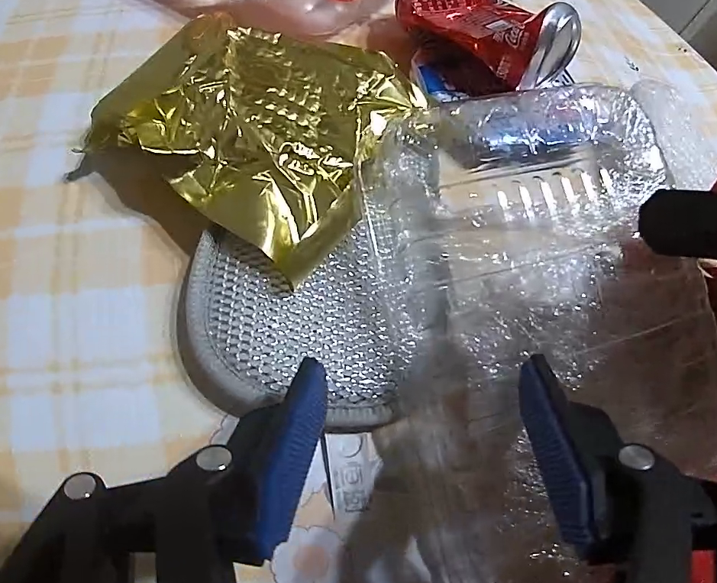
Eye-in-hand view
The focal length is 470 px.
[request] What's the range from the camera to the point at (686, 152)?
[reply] 8.8 inches
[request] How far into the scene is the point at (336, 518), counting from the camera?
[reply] 5.6 inches
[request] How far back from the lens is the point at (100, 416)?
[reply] 5.3 inches
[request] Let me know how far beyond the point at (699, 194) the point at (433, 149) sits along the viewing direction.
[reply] 1.6 inches
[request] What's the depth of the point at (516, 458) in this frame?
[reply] 4.9 inches
